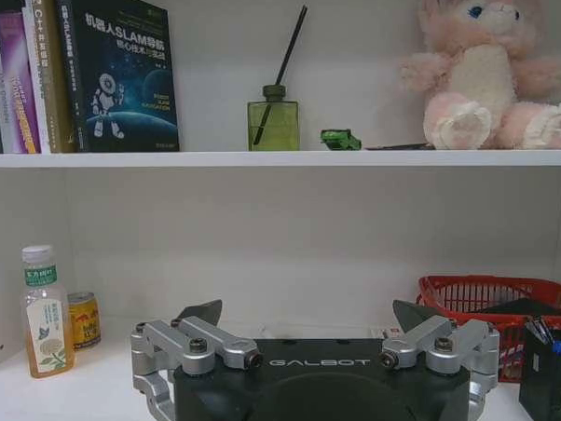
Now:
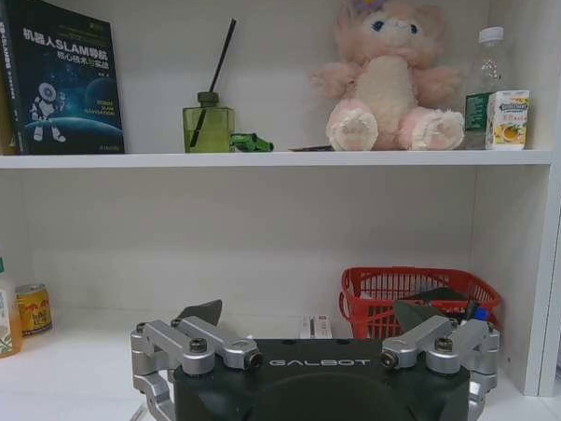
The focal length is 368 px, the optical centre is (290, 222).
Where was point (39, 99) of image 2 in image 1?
[100, 91]
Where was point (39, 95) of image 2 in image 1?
[100, 87]
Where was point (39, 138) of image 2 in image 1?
[99, 134]
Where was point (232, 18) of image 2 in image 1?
[303, 4]
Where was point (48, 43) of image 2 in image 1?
[109, 30]
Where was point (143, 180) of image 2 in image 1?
[198, 180]
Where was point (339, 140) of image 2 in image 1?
[445, 137]
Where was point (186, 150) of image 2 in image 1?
[250, 148]
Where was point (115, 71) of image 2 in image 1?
[171, 62]
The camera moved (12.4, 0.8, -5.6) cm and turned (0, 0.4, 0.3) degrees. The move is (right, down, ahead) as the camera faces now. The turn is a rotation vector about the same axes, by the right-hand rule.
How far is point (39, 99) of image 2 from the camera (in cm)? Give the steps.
Match in image 1: (100, 91)
Lens distortion: small
Without the rotation = (100, 91) rotated by (0, -0.4, -0.3) degrees = (96, 92)
Disparity in x = 96 − 39 = 57 px
Pixels from centre = 96 − 290 = -194 px
Depth = (focal length × move right − pixels from centre × move ahead) ÷ disparity = (368 × 12.4 − (-194) × (-5.6)) ÷ 57 = (4563.2 − 1086.4) ÷ 57 = 3476.8 ÷ 57 = 61.0 cm
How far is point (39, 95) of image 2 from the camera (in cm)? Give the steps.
Match in image 1: (100, 87)
Lens distortion: small
Without the rotation = (100, 87) rotated by (0, -0.4, -0.3) degrees = (96, 88)
Disparity in x = 96 − 39 = 57 px
Pixels from centre = 96 − 290 = -194 px
Depth = (focal length × move right − pixels from centre × move ahead) ÷ disparity = (368 × 12.4 − (-194) × (-5.6)) ÷ 57 = (4563.2 − 1086.4) ÷ 57 = 3476.8 ÷ 57 = 61.0 cm
